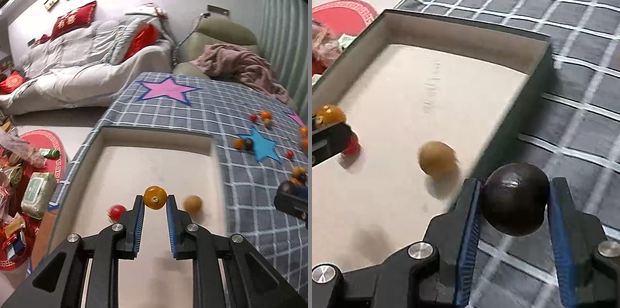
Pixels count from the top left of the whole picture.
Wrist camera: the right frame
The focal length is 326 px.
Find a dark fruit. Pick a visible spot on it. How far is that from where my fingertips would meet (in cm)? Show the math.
Where the fingertips would meet: at (515, 197), depth ≈ 12.9 cm
Dark fruit: at (515, 197), depth ≈ 11.2 cm
Forward = object depth - fingertip depth = 11.2 - 12.9 = -1.7 cm
Right of the fingertips ≈ 0.0 cm
Down from the fingertips ≈ -0.5 cm
Distance = √(forward² + right² + down²) = √((-1.7)² + 0.0² + (-0.5)²) = 1.8 cm
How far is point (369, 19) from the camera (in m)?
0.78
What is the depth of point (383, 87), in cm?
30.9
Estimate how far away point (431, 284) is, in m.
0.07
